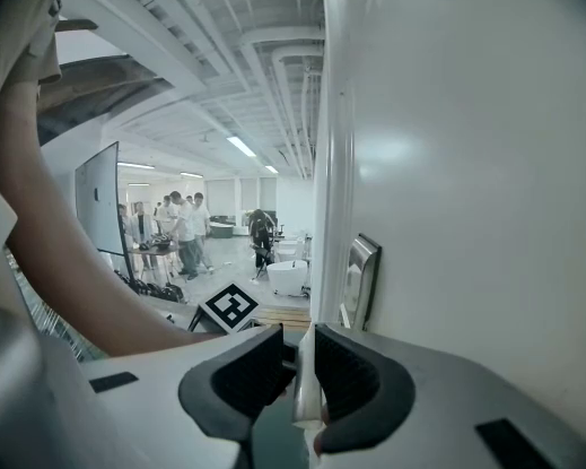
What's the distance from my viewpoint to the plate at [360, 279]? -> Approximately 0.5 ft.
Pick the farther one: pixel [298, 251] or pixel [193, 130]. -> It would be pixel [298, 251].
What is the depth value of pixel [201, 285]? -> Roughly 9.3 ft from the viewpoint.
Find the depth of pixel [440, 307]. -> It's roughly 0.2 ft from the lens.
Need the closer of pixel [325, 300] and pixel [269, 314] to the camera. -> Pixel [325, 300] sits closer.
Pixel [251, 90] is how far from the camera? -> About 4.4 ft from the camera.
